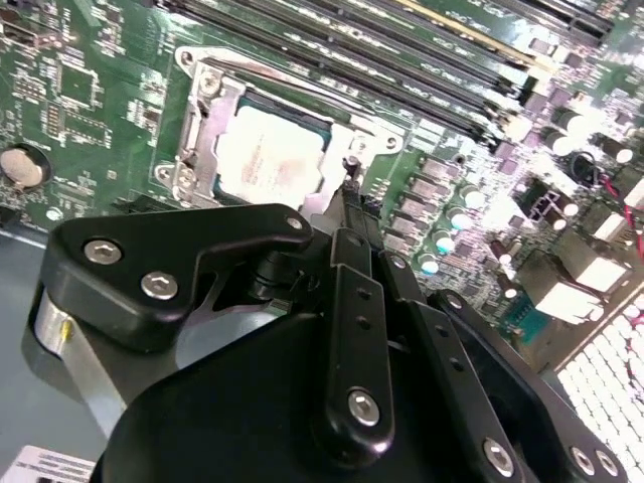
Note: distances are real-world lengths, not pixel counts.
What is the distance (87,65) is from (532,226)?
0.713ft

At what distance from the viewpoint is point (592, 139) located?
17.0 centimetres

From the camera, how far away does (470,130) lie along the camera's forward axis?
0.17 meters

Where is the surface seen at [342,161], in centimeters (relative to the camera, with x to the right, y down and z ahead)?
(1.0, -3.5, 17.9)

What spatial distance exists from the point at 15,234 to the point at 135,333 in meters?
0.20

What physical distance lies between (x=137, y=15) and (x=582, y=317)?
0.23 m

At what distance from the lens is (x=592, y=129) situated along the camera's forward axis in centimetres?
16.8

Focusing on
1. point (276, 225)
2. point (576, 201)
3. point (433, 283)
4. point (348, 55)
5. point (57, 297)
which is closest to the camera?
point (57, 297)

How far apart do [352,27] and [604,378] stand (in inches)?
7.02

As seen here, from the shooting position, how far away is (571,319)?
0.600 ft

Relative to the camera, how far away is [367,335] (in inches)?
3.08

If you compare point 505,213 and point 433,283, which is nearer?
point 505,213

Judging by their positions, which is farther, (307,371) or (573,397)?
(573,397)

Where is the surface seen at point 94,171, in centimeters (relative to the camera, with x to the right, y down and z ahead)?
(-11.2, -3.4, 19.7)

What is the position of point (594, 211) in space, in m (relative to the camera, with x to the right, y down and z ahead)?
(0.126, -0.013, 0.182)

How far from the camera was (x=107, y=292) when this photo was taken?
66mm

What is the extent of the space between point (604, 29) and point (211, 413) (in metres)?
0.18

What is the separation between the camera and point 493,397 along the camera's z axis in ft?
0.32

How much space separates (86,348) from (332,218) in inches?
3.74

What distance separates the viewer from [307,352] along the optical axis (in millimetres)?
78

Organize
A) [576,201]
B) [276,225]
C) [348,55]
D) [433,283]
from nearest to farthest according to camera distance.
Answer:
[276,225] < [348,55] < [576,201] < [433,283]

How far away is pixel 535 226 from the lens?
193 mm

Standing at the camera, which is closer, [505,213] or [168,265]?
[168,265]
